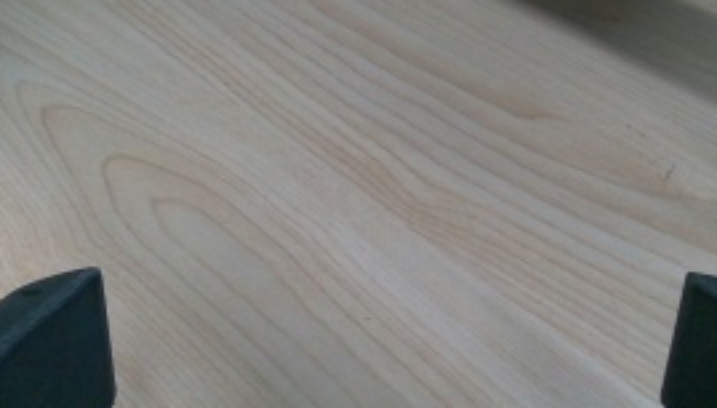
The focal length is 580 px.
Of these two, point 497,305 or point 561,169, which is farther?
point 561,169

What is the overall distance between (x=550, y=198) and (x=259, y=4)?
0.17 m

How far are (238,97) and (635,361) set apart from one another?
175 millimetres

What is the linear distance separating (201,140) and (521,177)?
0.12 meters

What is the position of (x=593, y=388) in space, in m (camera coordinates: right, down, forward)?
(0.070, 0.055, 0.171)

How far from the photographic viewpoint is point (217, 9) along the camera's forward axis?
11.10 inches

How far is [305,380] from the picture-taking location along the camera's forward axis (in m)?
0.16

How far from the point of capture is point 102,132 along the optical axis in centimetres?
21.4

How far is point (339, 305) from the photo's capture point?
0.581 feet

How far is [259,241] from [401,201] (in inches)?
2.15

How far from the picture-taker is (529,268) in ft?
0.66

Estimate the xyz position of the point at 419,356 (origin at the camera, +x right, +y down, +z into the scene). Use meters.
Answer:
(0.018, 0.045, 0.169)

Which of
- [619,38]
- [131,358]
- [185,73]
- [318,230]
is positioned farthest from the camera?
[619,38]

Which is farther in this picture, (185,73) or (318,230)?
(185,73)

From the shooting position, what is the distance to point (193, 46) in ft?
0.85

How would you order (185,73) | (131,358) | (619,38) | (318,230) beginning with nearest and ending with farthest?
(131,358) < (318,230) < (185,73) < (619,38)

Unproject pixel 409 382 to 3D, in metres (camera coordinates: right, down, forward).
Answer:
(0.014, 0.051, 0.163)

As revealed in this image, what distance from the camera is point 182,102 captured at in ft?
0.76

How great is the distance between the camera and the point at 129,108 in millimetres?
225

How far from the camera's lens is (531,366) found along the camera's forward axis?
17.3 centimetres

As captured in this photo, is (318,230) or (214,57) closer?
(318,230)

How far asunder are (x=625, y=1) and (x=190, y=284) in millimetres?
317

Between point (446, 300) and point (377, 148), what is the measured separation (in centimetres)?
7.3
